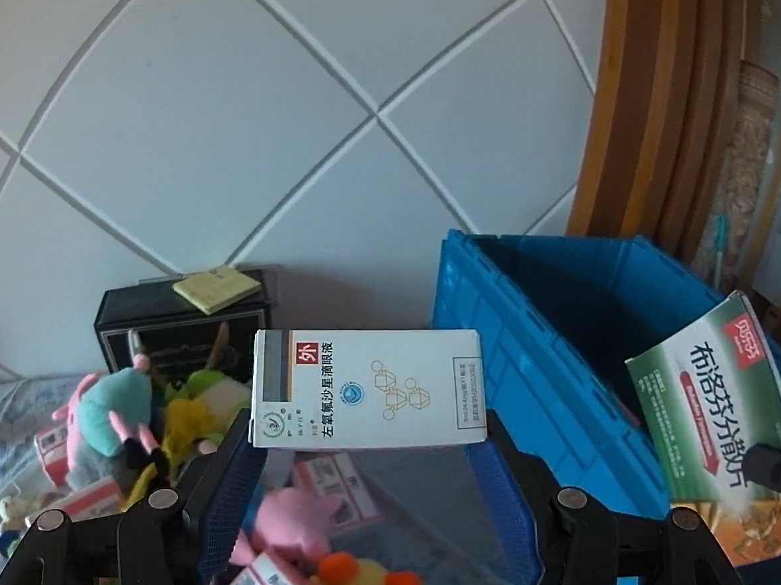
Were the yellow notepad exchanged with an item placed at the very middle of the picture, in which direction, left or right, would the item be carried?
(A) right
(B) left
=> B
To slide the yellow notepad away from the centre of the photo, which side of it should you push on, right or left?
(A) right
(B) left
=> A
